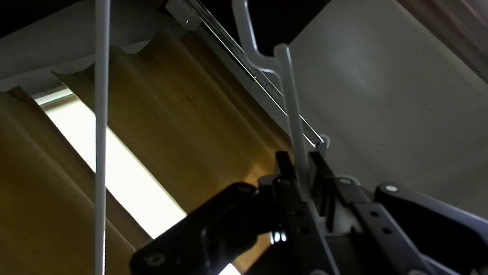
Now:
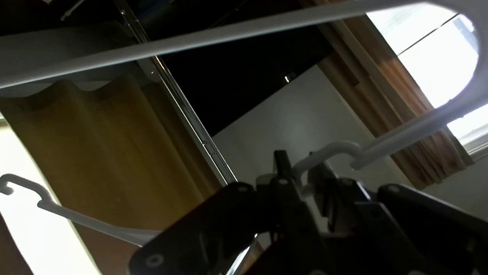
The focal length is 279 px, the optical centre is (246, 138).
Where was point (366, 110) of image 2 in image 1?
[430, 12]
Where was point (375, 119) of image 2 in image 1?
[442, 20]
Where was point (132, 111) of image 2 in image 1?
[177, 65]
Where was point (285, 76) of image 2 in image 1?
out of view
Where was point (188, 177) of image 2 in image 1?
[243, 120]
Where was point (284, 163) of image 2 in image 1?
on the gripper
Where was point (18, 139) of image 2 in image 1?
[89, 109]
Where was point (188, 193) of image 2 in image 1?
[246, 134]
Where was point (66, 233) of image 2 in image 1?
[148, 183]
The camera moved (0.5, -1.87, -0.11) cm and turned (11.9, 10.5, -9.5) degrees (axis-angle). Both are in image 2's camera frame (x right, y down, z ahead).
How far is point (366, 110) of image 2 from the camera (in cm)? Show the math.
Match in image 1: (430, 12)
Lens distortion: small
Corrected for the turn = (430, 12) rotated by (-11.9, -10.5, 9.5) degrees = (367, 108)
Disparity in y = 108 - 110 = -2 px, too small to triangulate
Depth ≈ 208.2 cm
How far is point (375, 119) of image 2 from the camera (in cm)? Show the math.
Match in image 1: (442, 20)
Lens distortion: small
Corrected for the turn = (442, 20) rotated by (-11.9, -10.5, 9.5) degrees = (376, 116)
Disparity in y = 116 - 119 = -3 px, too small to triangulate
Depth ≈ 207.9 cm
